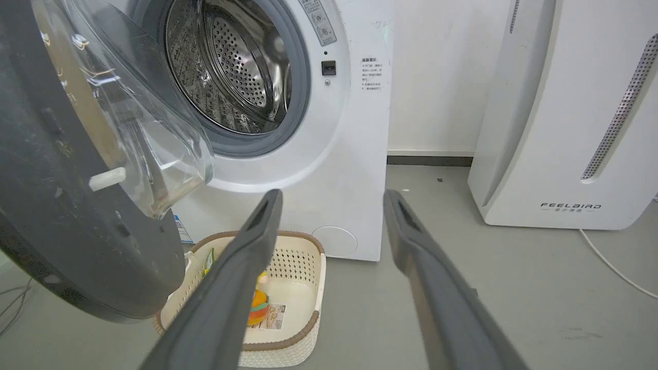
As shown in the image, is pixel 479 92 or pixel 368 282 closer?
pixel 368 282

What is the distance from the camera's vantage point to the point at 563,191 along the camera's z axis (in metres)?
0.60

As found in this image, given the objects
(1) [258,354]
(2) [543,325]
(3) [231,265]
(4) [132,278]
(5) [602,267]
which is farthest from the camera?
(5) [602,267]

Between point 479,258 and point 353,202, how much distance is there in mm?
389

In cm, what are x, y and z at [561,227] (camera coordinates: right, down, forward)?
(63.9, 12.6, 66.7)

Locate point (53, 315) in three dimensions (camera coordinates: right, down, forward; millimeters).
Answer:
(-691, 340, 600)

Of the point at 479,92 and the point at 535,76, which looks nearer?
the point at 535,76

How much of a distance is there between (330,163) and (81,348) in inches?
27.05

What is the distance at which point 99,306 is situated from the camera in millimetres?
176

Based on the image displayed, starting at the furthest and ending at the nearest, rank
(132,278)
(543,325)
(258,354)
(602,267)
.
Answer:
1. (602,267)
2. (543,325)
3. (258,354)
4. (132,278)

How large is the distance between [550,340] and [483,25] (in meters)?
0.80

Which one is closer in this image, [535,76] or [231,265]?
[231,265]

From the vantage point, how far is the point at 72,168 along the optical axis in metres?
0.15

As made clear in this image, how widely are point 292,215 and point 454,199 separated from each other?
56.5 centimetres

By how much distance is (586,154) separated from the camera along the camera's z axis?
527 mm

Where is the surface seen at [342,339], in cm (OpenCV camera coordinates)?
(3.1, 32.4, 51.2)

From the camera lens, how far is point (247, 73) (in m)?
0.80

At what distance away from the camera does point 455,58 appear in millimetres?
776

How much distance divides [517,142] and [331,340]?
0.61 meters

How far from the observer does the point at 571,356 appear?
441 mm

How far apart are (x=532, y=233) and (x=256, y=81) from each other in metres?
0.93

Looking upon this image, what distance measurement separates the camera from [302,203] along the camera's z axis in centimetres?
55.0

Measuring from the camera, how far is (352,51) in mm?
362
